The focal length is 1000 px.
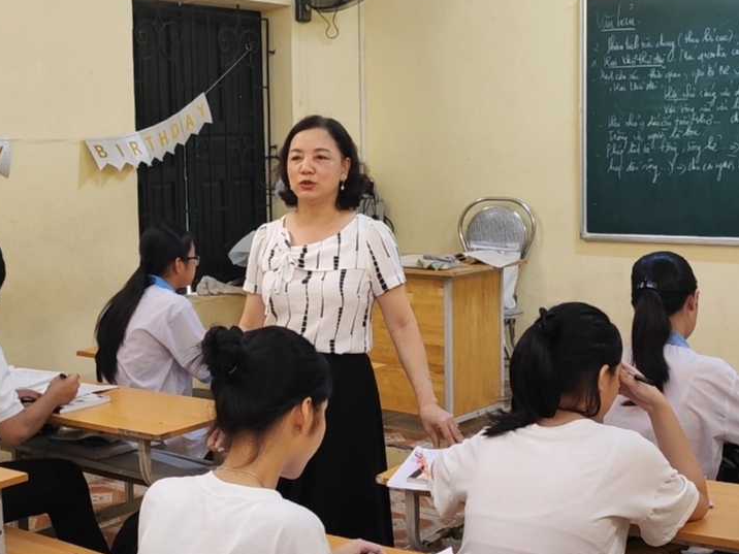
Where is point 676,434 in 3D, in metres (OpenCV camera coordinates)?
(0.64, 0.33, 2.09)

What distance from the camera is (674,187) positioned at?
5.20 metres

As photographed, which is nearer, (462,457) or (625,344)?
(462,457)

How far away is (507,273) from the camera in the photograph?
5684 millimetres

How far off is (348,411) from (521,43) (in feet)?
11.7

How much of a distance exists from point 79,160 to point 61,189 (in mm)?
169

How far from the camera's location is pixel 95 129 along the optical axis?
4757 millimetres

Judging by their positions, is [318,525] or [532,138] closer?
[318,525]

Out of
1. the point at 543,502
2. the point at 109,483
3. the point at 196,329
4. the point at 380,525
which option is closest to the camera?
the point at 543,502

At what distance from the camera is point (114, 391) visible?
3.23 metres

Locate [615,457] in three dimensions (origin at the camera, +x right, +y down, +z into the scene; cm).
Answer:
(44, 32, 181)

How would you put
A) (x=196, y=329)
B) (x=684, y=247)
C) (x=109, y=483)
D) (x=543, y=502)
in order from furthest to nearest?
(x=684, y=247)
(x=109, y=483)
(x=196, y=329)
(x=543, y=502)

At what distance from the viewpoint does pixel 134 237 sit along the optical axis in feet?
16.5

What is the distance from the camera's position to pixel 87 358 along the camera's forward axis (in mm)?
4816

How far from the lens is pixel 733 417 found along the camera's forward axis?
2.55 metres

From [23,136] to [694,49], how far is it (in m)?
3.28

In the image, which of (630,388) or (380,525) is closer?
(630,388)

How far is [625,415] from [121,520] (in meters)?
2.14

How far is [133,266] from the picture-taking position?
506cm

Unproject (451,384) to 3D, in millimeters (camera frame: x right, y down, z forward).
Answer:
(409, 536, 5011)

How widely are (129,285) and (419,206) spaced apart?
3.03 m

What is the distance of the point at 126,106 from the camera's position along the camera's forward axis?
192 inches

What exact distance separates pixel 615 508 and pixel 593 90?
393 cm
